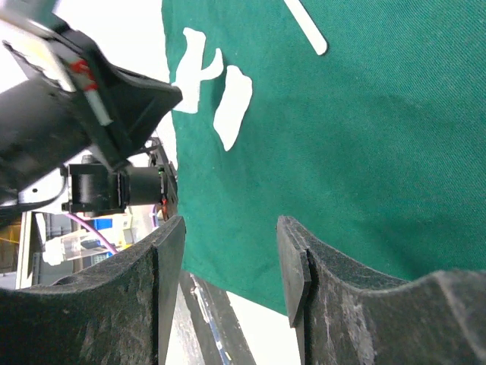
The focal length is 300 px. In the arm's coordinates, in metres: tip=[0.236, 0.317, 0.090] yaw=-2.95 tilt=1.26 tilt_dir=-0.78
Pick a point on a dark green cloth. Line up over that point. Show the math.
Dark green cloth: at (360, 144)
Going straight down, the gripper lands at: (333, 213)
Gap right in the image ≈ 0.022 m
Gap up in the image ≈ 0.040 m
Image right, in the arm's axes = (cos(yaw), sin(yaw)) = (cos(-2.95), sin(-2.95)) = (-0.982, -0.190)
Image up, in the arm's axes = (-sin(yaw), cos(yaw)) = (0.190, -0.982)
Move = gap right × image right + gap up × image up = 0.022 × (-0.982, -0.190) + 0.040 × (0.190, -0.982) = (-0.014, -0.043) m
Goal = tip + move = (0.236, 0.317) + (-0.014, -0.043) = (0.222, 0.274) m
Length of the move = √((-0.014)² + (-0.043)²) = 0.045 m
Lined up before moving (within 0.02 m)? 0.045 ≥ 0.02, so no
